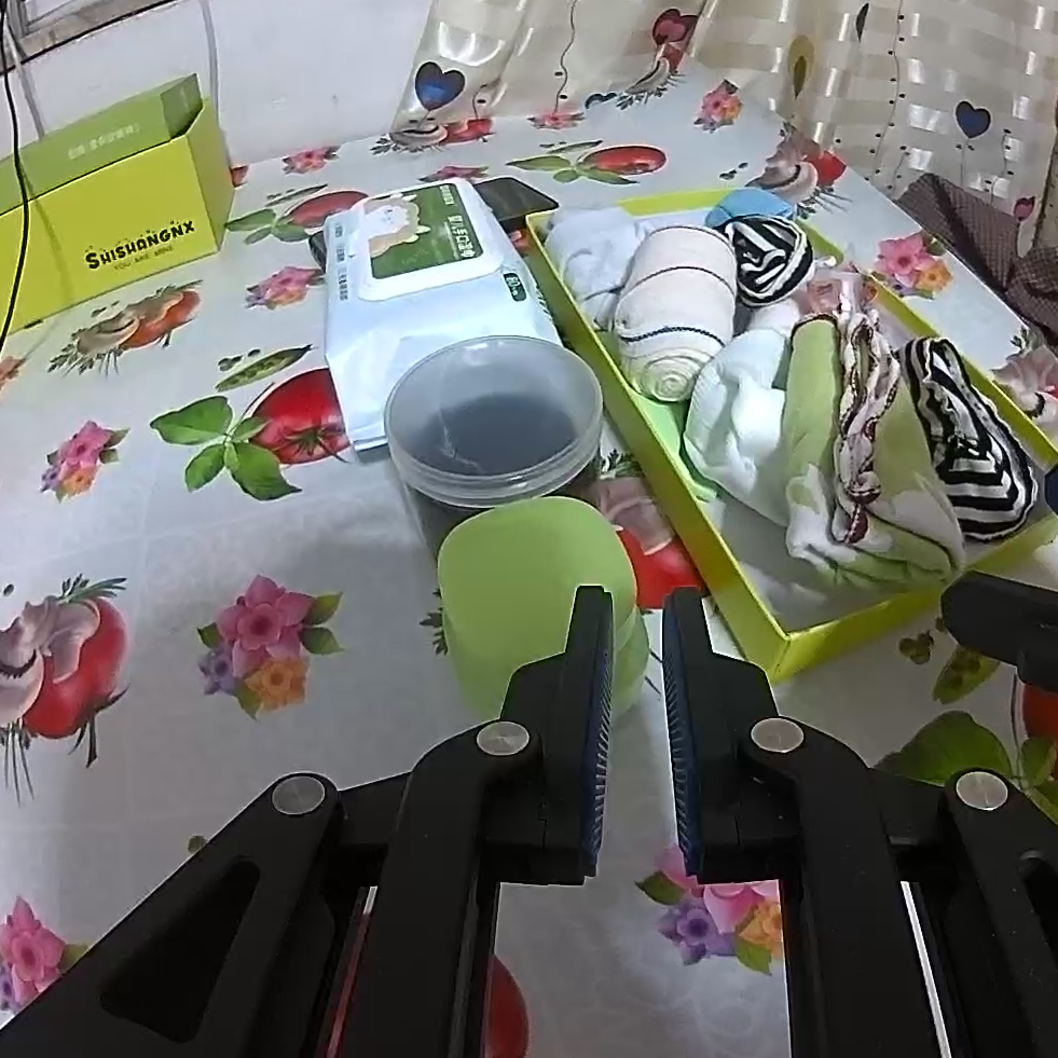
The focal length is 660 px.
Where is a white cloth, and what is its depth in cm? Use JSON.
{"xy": [673, 320], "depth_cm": 24.9}
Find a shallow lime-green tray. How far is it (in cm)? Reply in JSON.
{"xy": [781, 651], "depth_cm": 18.3}
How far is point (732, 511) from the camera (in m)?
0.24
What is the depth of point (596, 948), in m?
0.14
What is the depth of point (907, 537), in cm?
17.3
